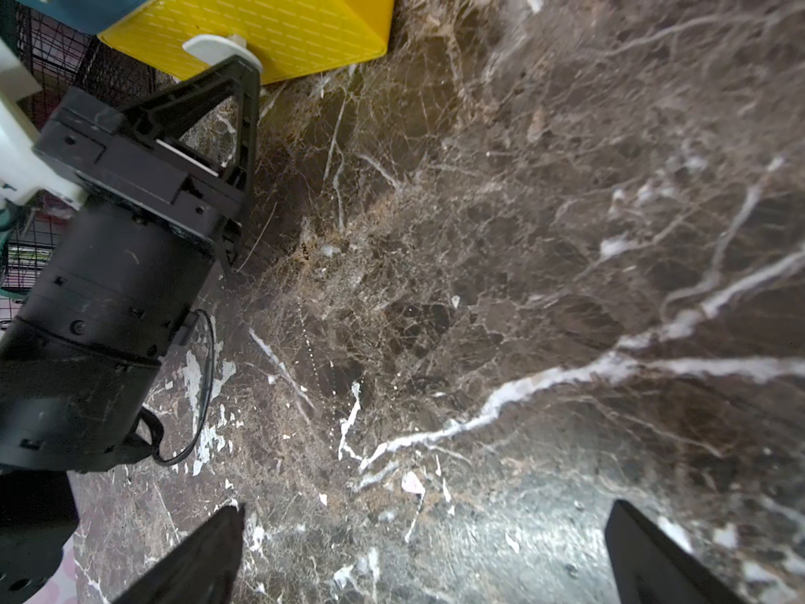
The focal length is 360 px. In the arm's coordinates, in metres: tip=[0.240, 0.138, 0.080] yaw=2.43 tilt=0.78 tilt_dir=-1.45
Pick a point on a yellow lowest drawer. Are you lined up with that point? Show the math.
Yellow lowest drawer: at (305, 36)
Spot straight below the gripper: (517, 455)
Error right in the picture ~ -0.096 m
Error up in the picture ~ 0.189 m
Picture right, in the arm's axes = (cos(yaw), sin(yaw)) = (cos(2.43), sin(2.43)) = (-0.757, 0.653)
Picture up, in the arm's axes = (-sin(yaw), cos(yaw)) = (-0.653, -0.757)
Move = error right * picture right + error up * picture up = -0.096 * (-0.757, 0.653) + 0.189 * (-0.653, -0.757) = (-0.051, -0.206) m
Goal = tip + move = (0.240, 0.138) + (-0.051, -0.206) = (0.189, -0.068) m
Distance to move = sqrt((-0.051)**2 + (-0.206)**2) = 0.212 m
Lined up (within 0.02 m)? 0.212 >= 0.02, so no
